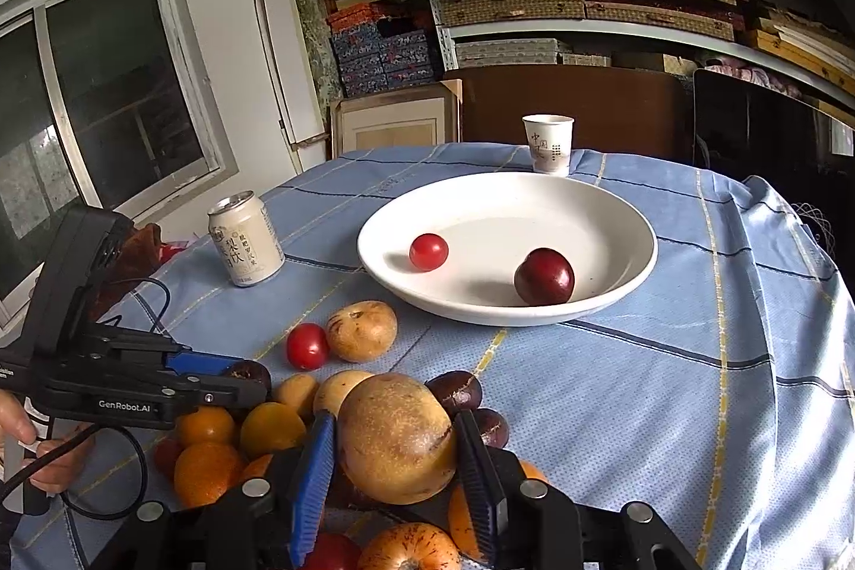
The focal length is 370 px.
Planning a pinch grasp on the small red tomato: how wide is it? 32 millimeters.
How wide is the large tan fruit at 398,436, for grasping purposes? 36 millimeters.
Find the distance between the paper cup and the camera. 415 millimeters.
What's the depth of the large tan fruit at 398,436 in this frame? 104 millimeters.
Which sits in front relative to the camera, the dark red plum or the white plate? The dark red plum.
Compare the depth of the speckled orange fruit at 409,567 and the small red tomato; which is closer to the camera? The speckled orange fruit.
